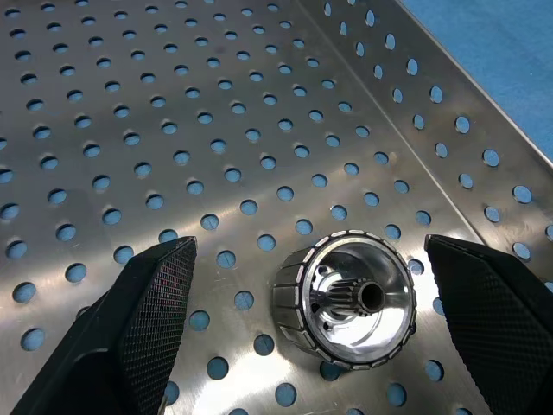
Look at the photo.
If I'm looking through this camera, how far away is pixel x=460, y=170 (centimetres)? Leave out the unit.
14.8
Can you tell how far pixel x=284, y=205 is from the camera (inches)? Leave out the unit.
5.4
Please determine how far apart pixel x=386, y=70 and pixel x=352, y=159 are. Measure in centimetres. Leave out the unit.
5.2
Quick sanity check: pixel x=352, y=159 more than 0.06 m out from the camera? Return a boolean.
true
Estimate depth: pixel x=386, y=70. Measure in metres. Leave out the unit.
0.166
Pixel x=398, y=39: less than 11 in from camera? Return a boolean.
true
